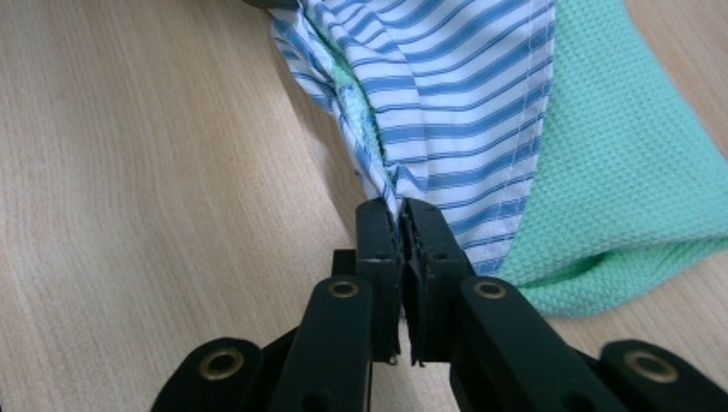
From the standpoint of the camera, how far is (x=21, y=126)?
0.124 m

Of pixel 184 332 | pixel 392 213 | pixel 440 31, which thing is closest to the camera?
pixel 392 213

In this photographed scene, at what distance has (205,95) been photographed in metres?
0.134

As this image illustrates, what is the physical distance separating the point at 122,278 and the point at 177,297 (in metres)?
0.018

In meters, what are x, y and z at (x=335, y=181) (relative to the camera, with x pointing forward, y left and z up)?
(0.131, 0.010, 0.009)

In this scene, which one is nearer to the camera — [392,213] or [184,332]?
[392,213]

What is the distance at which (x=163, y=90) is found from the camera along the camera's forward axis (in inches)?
5.23

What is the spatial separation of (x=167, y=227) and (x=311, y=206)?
0.047 m

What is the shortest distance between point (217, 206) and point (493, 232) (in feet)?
0.287

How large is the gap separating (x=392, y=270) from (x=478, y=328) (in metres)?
0.019

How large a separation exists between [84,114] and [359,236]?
11.3 cm

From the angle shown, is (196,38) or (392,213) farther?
(196,38)

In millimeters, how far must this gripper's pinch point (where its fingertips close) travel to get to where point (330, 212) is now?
26

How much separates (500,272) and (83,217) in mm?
130

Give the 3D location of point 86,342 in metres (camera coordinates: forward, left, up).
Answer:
(0.109, 0.081, -0.040)

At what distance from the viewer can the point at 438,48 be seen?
0.430 ft

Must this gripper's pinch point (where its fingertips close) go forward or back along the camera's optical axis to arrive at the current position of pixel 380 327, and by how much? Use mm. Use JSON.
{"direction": "back", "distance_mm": 38}

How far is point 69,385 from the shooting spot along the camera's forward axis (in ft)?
0.346

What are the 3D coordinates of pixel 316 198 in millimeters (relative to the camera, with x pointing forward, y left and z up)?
(129, 16, 2)

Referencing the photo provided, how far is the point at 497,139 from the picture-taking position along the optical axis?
116 millimetres

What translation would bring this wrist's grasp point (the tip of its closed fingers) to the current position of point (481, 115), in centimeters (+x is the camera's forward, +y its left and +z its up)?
(0.8, -2.9, 3.6)

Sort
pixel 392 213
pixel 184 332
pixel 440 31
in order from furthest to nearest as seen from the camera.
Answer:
pixel 440 31, pixel 184 332, pixel 392 213

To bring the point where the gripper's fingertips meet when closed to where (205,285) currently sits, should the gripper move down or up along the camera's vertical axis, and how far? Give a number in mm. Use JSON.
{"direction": "down", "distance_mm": 19}

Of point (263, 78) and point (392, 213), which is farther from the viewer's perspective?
point (263, 78)

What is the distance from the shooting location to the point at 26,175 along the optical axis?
119mm

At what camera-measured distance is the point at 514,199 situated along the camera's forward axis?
0.353ft

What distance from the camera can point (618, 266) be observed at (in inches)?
5.17
